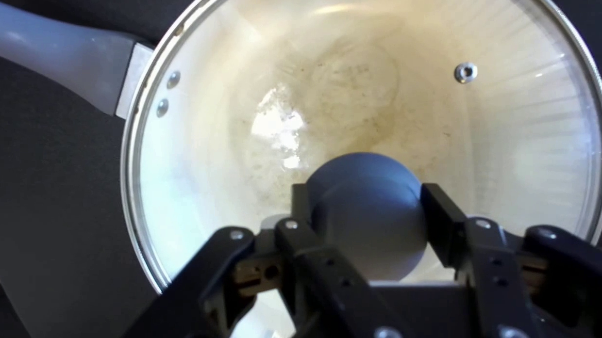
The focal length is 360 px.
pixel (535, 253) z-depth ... 0.115 m.
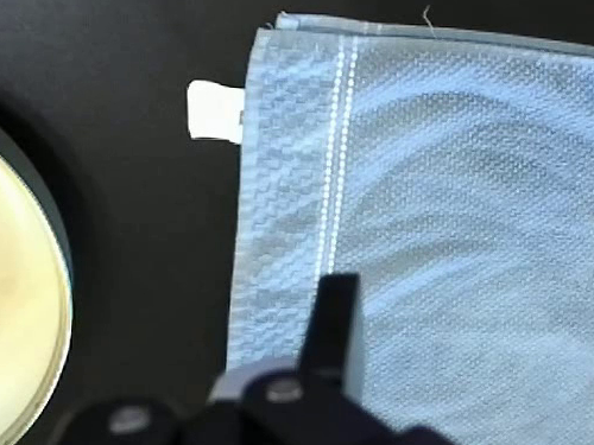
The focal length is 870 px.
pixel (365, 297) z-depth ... 0.602 m.
